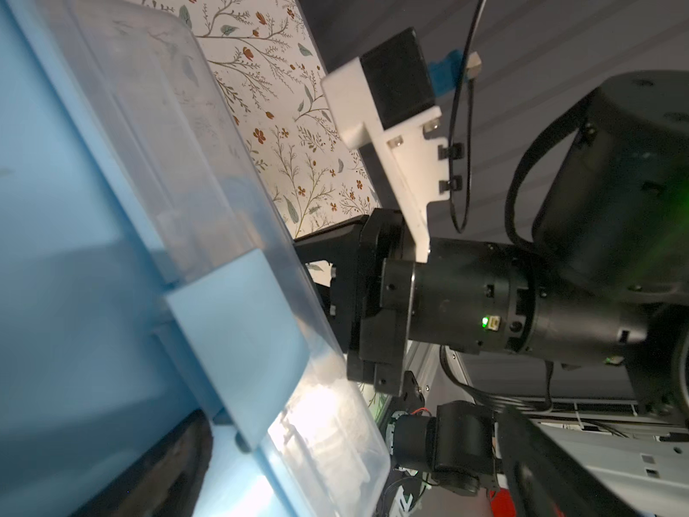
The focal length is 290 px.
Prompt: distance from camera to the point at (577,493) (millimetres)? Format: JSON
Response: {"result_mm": 61}

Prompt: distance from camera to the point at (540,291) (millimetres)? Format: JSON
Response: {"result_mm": 134}

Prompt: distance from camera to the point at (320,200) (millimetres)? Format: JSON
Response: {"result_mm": 418}

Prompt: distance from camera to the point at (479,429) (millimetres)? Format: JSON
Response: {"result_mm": 329}

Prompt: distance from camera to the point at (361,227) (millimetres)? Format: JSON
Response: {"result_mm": 153}

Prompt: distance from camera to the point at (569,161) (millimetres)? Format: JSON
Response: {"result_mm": 107}

